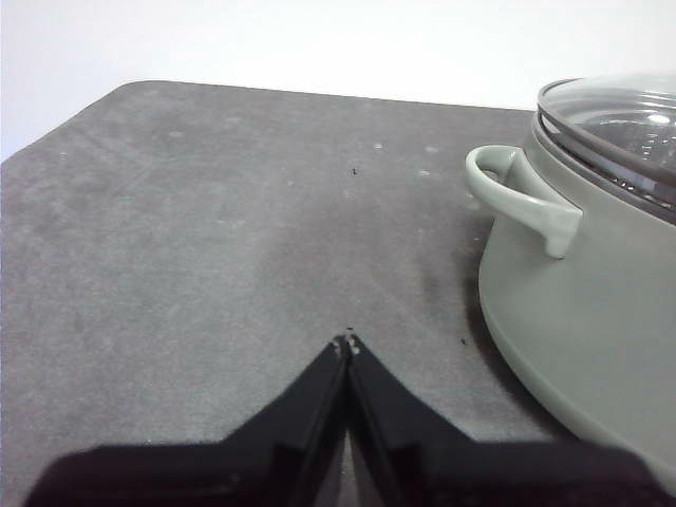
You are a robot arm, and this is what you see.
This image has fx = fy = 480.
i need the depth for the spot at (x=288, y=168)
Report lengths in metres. 0.505
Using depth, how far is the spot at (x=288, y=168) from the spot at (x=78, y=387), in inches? 12.1
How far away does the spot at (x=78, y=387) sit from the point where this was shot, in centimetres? 25.7
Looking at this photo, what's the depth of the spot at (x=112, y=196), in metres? 0.427
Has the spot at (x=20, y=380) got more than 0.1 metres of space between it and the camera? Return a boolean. true
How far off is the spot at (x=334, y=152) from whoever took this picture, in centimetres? 55.1
